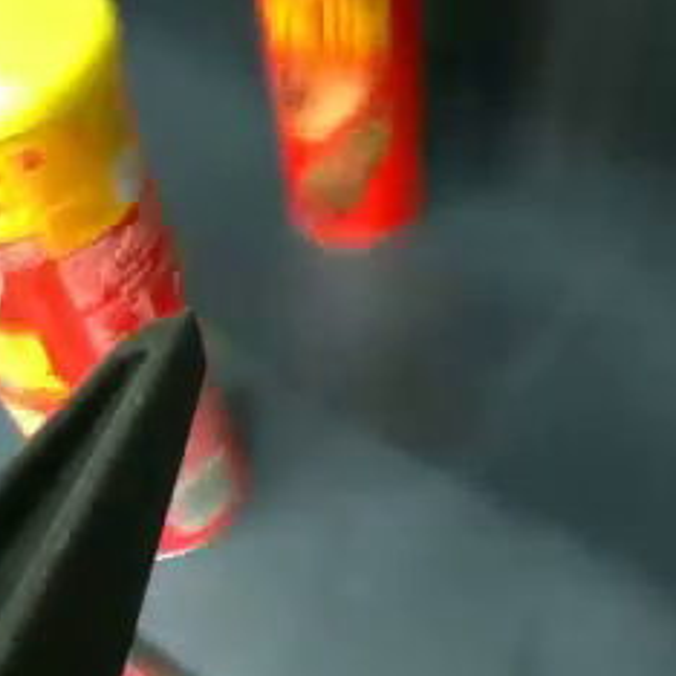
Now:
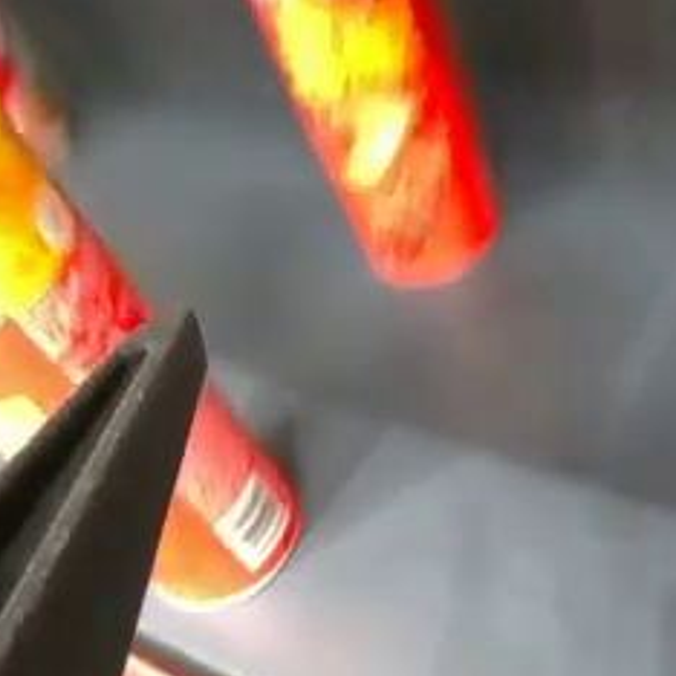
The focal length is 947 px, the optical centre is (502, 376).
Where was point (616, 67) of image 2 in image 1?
[564, 98]
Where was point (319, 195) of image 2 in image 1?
[247, 135]
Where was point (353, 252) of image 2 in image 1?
[282, 200]
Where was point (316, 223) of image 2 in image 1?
[238, 163]
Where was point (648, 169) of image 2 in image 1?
[568, 196]
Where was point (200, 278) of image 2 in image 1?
hidden
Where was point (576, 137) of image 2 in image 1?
[509, 149]
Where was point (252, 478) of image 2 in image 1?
hidden
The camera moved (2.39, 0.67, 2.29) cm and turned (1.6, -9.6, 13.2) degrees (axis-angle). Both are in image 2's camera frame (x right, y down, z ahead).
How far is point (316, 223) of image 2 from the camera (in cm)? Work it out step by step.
Match in image 1: (238, 163)
Lens distortion: small
With the camera's turn undone = (238, 163) rotated by (-1.6, 9.6, -13.2) degrees = (366, 243)
Parallax in x = 366 - 316 = 50 px
Pixels from centre = 366 - 502 = -136 px
Depth = (focal length * move right - pixels from centre * move ahead) / parallax = (947 * 2.39 - (-136) * 2.29) / 50 = (2263.33 - (-311.44)) / 50 = 2574.77 / 50 = 51.5 cm
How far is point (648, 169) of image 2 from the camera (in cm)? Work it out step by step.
Match in image 1: (568, 196)
Lens distortion: small
With the camera's turn undone = (568, 196) rotated by (-1.6, 9.6, -13.2) degrees = (687, 190)
Parallax in x = 687 - 648 = 39 px
Pixels from centre = 687 - 502 = 185 px
Depth = (focal length * move right - pixels from centre * move ahead) / parallax = (947 * 2.39 - 185 * 2.29) / 39 = (2263.33 - 423.65) / 39 = 1839.68 / 39 = 47.2 cm
